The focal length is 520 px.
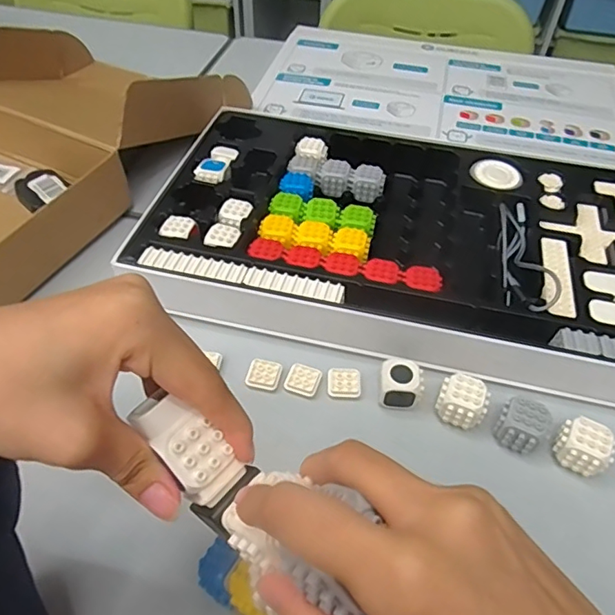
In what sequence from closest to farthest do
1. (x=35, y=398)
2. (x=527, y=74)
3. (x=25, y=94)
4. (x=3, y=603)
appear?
1. (x=35, y=398)
2. (x=3, y=603)
3. (x=25, y=94)
4. (x=527, y=74)

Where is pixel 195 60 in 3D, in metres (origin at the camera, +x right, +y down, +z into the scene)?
(-0.186, -0.411, 0.866)

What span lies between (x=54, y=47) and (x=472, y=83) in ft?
1.994

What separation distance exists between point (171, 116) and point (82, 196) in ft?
0.475

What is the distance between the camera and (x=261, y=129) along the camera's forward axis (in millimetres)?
622

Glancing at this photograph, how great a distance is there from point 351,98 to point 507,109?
0.222 meters

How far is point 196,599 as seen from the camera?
0.342 meters

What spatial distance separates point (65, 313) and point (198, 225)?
332 millimetres

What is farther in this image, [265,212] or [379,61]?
[379,61]

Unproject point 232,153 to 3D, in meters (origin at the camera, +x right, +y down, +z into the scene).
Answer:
(-0.085, -0.173, 0.584)

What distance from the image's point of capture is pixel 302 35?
2.968ft

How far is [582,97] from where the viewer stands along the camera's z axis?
2.527 ft

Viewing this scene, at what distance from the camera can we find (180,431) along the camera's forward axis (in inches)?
8.75

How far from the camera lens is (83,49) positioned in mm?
769

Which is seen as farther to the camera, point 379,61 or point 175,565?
point 379,61

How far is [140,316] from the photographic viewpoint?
0.637 ft

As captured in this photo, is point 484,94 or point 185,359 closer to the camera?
point 185,359

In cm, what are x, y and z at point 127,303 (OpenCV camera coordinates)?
(-6.7, -0.1, 19.4)

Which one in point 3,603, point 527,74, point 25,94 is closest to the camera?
point 3,603

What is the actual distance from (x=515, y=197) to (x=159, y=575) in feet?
1.582

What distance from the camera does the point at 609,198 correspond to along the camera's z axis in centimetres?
55.1

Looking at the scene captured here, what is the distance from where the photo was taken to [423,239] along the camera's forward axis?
55.4 cm

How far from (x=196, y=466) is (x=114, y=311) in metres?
0.076
